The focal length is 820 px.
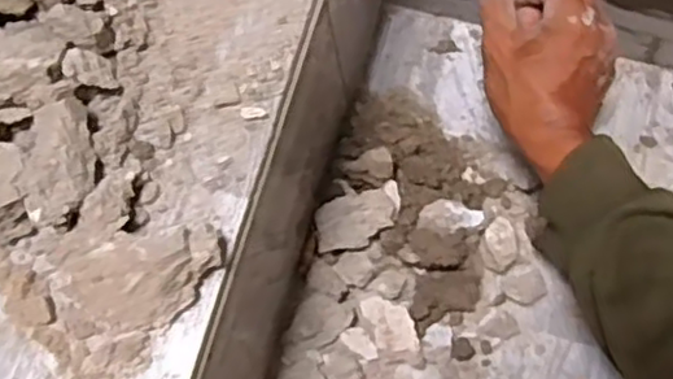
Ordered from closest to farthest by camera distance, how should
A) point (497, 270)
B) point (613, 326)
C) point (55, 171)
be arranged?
point (55, 171) < point (613, 326) < point (497, 270)

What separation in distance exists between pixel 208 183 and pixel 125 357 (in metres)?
0.09

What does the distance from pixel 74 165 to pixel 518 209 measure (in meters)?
0.31

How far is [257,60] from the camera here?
1.384ft

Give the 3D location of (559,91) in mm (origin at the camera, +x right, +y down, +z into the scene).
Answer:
(134, -59, 485)

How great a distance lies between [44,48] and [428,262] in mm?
271

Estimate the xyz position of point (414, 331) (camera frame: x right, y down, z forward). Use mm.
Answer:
(51, 92, 534)

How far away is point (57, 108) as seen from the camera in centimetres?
39.2

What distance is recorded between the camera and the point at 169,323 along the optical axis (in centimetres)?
38.9

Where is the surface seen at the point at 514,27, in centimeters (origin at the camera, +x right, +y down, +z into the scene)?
(11.1, -10.1, 50.7)

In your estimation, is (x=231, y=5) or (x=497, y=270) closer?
(x=231, y=5)

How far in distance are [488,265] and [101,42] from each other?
11.58 inches

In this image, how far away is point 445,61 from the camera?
2.004ft

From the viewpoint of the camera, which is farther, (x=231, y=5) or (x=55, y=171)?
(x=231, y=5)

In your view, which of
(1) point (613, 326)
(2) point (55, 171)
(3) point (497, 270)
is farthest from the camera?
(3) point (497, 270)

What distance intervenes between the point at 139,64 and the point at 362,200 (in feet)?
0.63

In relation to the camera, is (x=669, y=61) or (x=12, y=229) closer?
(x=12, y=229)

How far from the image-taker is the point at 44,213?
0.38m

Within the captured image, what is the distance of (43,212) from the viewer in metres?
0.38

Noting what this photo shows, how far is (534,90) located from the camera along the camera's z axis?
0.49 metres

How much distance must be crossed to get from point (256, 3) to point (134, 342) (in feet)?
0.59

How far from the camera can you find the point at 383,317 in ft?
1.76

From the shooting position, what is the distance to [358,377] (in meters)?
0.54
